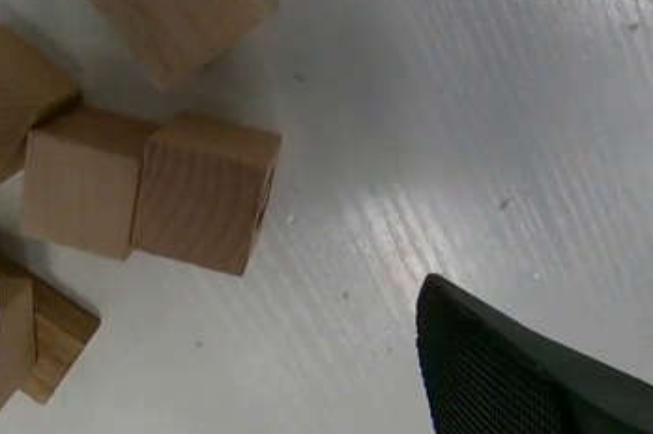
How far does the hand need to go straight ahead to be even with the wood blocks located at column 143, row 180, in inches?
That'd be 1.4 in.

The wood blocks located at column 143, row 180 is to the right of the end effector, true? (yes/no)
no

